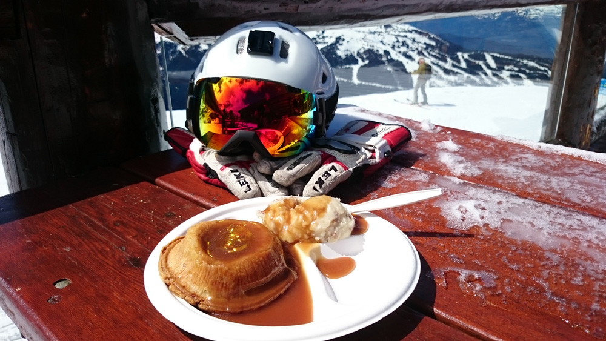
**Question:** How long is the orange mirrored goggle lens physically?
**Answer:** 6.8 in

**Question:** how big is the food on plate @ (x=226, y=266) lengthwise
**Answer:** 5.0 in

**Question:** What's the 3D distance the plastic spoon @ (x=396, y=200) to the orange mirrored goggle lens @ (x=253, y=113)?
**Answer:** 10.9 in

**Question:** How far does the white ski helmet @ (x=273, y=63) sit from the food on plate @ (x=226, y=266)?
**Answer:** 14.2 in

